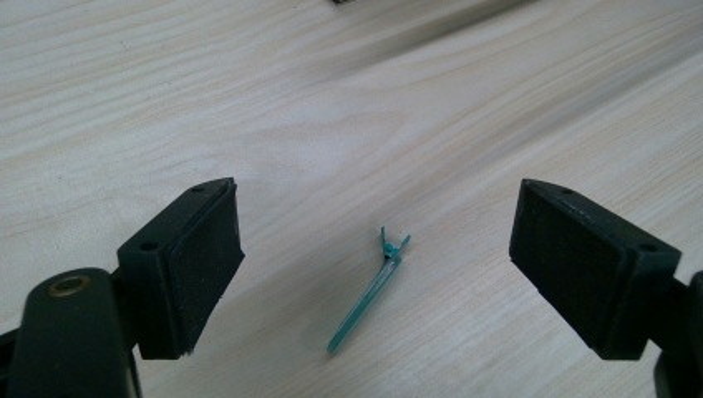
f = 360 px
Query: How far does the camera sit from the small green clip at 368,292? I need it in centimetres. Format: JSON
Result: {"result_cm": 14.3}
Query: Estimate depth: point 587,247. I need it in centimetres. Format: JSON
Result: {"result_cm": 7.6}
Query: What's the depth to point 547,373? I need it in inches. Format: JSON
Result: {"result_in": 5.9}
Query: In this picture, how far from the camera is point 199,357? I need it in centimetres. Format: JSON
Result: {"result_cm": 13.2}
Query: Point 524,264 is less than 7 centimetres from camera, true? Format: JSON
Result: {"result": false}
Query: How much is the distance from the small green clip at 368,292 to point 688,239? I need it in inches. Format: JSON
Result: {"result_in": 6.5}
